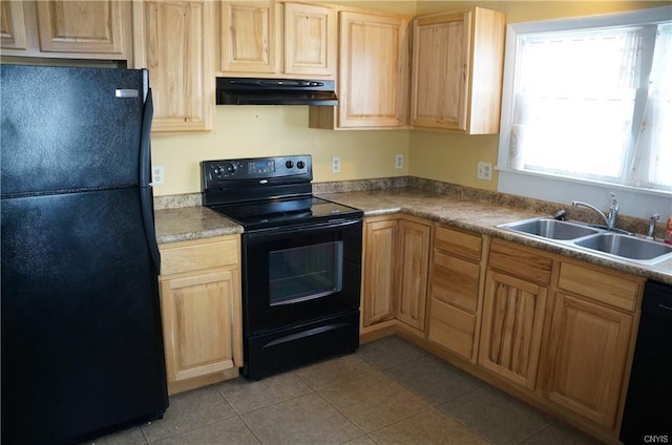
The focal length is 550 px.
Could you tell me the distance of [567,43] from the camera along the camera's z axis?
3115 mm

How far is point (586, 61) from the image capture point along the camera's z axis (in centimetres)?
304

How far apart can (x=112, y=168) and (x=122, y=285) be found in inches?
20.5

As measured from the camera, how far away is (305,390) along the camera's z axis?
9.76 feet

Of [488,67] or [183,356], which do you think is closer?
[183,356]

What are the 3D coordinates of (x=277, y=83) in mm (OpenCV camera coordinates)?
(-331, -790, 3121)

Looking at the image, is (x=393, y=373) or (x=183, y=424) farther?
(x=393, y=373)

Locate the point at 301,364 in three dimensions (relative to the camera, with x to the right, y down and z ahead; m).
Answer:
(-0.20, 0.83, 3.21)

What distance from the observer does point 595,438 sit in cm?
259

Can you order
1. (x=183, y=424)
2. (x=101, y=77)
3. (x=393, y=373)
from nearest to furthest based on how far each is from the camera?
(x=101, y=77) < (x=183, y=424) < (x=393, y=373)

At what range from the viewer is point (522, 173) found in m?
3.39

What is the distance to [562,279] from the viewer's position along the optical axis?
8.45ft

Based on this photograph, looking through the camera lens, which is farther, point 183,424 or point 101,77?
point 183,424

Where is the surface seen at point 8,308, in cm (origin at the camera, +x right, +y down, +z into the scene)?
(-130, 34, 218)

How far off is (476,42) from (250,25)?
4.30 ft

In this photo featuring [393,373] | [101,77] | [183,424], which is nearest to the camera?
[101,77]

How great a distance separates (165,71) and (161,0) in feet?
1.11

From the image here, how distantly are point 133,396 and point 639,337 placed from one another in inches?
88.7

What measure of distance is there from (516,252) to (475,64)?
1189 mm

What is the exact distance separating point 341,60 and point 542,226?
155 cm

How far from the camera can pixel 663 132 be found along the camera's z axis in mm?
2748

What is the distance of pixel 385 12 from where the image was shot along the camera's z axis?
11.7 feet

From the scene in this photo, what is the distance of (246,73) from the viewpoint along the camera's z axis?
10.0 ft
